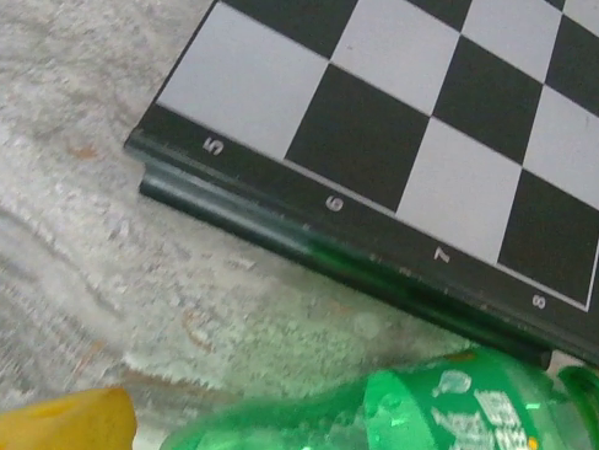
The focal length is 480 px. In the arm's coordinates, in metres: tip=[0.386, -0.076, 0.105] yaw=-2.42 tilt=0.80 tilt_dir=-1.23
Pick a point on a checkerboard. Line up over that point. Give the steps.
Checkerboard: at (442, 89)
Where the gripper would land: (316, 401)
Error right in the image ~ 0.044 m
Error up in the image ~ 0.106 m
Image right, in the arm's axes = (cos(yaw), sin(yaw)) = (cos(-2.42), sin(-2.42)) = (-0.751, -0.661)
Image up, in the arm's axes = (-sin(yaw), cos(yaw)) = (0.661, -0.751)
Move = error right * image right + error up * image up = 0.044 * (-0.751, -0.661) + 0.106 * (0.661, -0.751) = (0.037, -0.109) m
Goal = tip + move = (0.386, -0.076) + (0.037, -0.109) = (0.423, -0.185) m
Distance to move = sqrt(0.037**2 + (-0.109)**2) = 0.115 m
Lined up before moving (within 0.02 m)? 0.115 >= 0.02, so no
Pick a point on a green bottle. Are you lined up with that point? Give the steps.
Green bottle: at (470, 439)
Where the gripper would land: (316, 401)
Error right in the image ~ 0.038 m
Error up in the image ~ -0.010 m
Image right, in the arm's axes = (cos(yaw), sin(yaw)) = (cos(-2.42), sin(-2.42)) = (-0.751, -0.661)
Image up, in the arm's axes = (-sin(yaw), cos(yaw)) = (0.661, -0.751)
Move = error right * image right + error up * image up = 0.038 * (-0.751, -0.661) + (-0.010) * (0.661, -0.751) = (-0.035, -0.018) m
Goal = tip + move = (0.386, -0.076) + (-0.035, -0.018) = (0.351, -0.094) m
Distance to move = sqrt((-0.035)**2 + (-0.018)**2) = 0.039 m
Lined up (within 0.02 m)? 0.039 >= 0.02, so no
